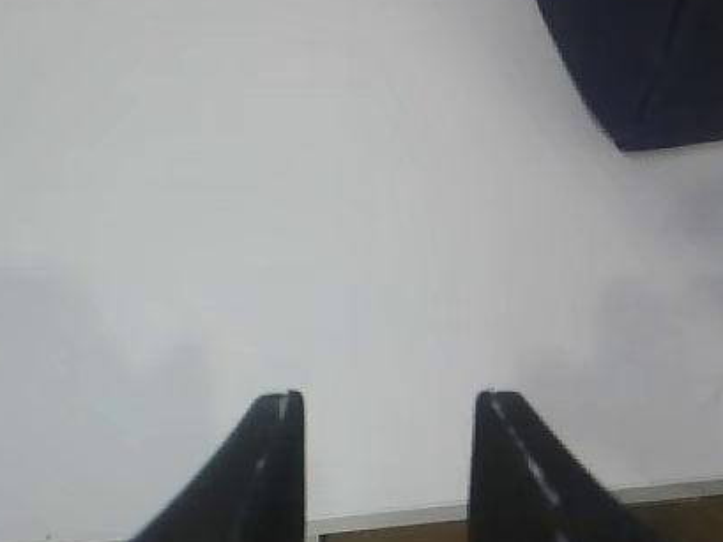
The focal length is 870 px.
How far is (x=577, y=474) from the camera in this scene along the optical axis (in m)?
0.095

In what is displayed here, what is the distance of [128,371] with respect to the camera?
378mm

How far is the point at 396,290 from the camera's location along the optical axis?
15.42 inches

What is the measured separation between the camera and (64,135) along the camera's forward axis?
462mm

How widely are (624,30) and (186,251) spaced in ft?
0.737

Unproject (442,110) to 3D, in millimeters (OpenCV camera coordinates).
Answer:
(43, -84, 452)

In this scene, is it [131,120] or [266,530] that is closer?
[266,530]

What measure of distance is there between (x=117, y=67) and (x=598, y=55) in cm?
26.4

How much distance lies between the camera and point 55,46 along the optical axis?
50.4 centimetres

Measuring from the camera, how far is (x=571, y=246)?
398 millimetres

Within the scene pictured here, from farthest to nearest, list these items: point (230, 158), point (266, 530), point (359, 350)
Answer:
point (230, 158), point (359, 350), point (266, 530)

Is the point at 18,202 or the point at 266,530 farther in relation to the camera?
the point at 18,202

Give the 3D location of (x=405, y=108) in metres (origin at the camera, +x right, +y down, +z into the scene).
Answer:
(0.023, -0.086, 0.455)

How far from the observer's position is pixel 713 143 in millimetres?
424

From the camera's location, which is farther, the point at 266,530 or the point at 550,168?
the point at 550,168

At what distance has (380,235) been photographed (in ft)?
1.342

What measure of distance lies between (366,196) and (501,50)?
0.124 meters

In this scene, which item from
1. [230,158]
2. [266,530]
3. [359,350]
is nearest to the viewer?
[266,530]

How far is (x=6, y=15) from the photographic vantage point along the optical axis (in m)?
0.525

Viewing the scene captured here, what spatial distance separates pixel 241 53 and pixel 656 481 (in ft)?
1.023

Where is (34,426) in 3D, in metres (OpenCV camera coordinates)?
(-0.135, 0.064, 0.366)

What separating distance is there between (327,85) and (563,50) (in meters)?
0.126

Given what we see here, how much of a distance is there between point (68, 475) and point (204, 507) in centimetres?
29.0
